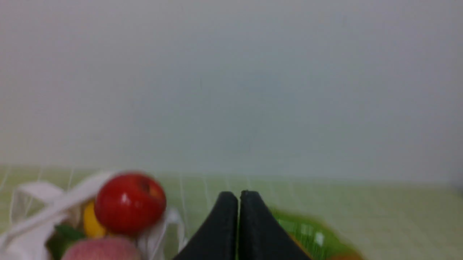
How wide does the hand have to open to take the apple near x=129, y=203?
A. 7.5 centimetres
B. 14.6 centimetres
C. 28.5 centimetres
A.
